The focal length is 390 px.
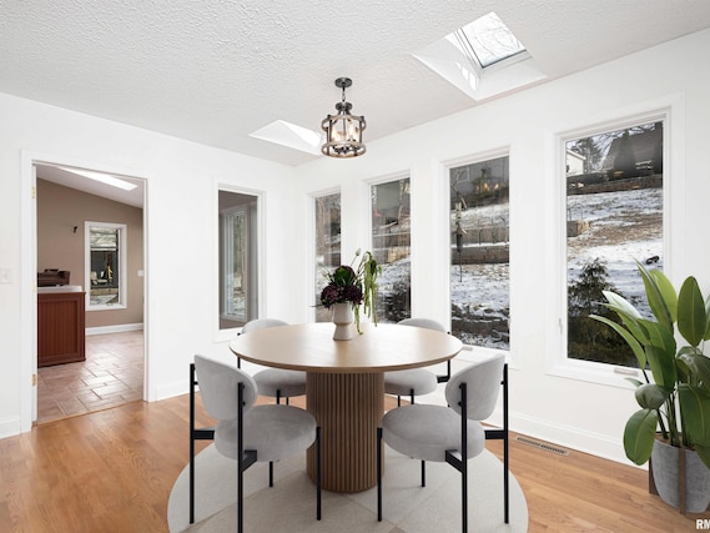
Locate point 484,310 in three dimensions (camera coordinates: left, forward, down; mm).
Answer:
(-1080, 3293, 366)

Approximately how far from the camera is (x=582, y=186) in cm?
279

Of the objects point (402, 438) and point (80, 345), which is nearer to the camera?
point (402, 438)

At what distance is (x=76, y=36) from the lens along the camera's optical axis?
2096 millimetres

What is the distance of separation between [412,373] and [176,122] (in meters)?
2.90

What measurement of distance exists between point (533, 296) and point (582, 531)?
1479 mm

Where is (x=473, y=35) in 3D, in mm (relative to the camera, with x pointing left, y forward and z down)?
(-824, 2747, -1616)

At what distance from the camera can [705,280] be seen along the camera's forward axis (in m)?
2.22

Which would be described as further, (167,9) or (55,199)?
(55,199)

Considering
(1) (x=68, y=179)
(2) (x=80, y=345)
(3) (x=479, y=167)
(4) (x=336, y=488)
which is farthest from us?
(1) (x=68, y=179)

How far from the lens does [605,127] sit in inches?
104

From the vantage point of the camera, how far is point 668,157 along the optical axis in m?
2.40

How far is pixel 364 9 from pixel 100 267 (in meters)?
7.51

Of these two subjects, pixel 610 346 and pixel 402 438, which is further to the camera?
pixel 610 346

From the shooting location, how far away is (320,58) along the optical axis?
240cm

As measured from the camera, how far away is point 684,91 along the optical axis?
2.29 meters

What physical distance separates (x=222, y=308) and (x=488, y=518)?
130 inches

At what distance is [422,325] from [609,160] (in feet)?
5.56

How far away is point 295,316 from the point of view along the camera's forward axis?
4.80m

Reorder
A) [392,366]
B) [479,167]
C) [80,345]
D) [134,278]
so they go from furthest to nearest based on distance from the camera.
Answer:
[134,278] → [80,345] → [479,167] → [392,366]

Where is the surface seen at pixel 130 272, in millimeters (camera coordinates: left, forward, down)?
(4559, 7607, 127)

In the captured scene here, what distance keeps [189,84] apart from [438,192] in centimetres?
216

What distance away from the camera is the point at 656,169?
2503 mm
